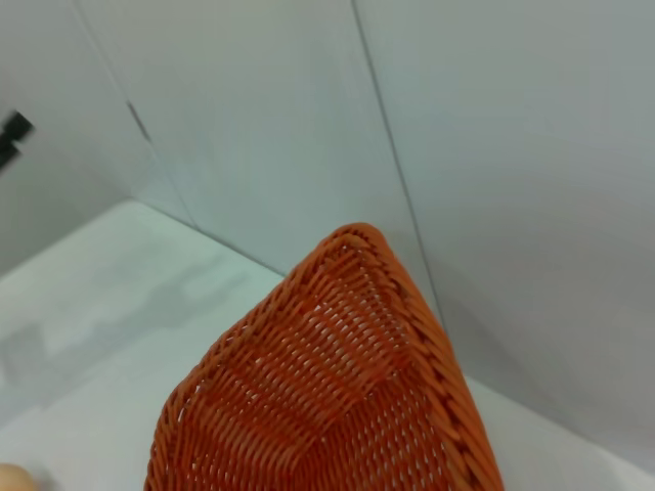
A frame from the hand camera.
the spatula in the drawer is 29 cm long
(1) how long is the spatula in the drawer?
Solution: 29 cm long
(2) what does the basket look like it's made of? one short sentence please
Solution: it looks like woven wicker or a plastic imitation of it.
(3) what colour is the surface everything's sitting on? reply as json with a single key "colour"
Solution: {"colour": "white"}
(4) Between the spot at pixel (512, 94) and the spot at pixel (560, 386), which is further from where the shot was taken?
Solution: spot at pixel (560, 386)
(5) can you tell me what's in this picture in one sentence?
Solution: an empty orange-brown woven basket sits on a white surface in front of pale panels, with a blurry dark object at the left edge and part of a round beige thing in the bottom left corner.
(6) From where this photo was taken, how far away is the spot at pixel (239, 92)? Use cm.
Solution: 43.6
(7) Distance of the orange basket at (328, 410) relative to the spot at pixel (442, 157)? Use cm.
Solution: 19.7
